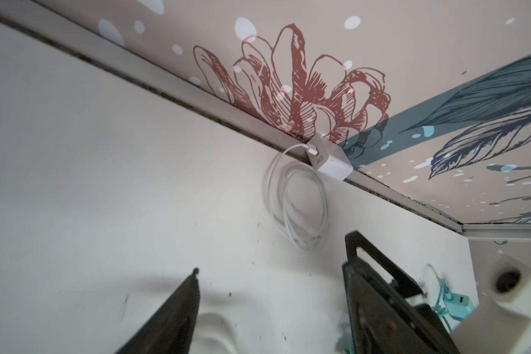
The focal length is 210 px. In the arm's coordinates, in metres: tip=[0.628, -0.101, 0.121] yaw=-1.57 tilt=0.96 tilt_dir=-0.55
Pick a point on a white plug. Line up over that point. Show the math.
White plug: pixel (329, 160)
Going straight down, the gripper lands at: (200, 262)
Gap right in the image ≈ 0.142 m
Gap up in the image ≈ 0.104 m
Image right, in the arm's axes = (cos(yaw), sin(yaw)) = (cos(-1.57), sin(-1.57)) = (0.001, -1.000)
Image up, in the arm's axes = (-sin(yaw), cos(yaw)) = (1.000, 0.001)
Move = gap right × image right + gap up × image up = 0.142 × (0.001, -1.000) + 0.104 × (1.000, 0.001) = (0.104, -0.142) m
Goal = tip + move = (0.628, -0.101) + (0.104, -0.142) = (0.732, -0.243) m
Length of the move = √(0.104² + (-0.142)²) = 0.176 m
Lined up before the move (within 0.02 m)? 0.176 ≥ 0.02, so no
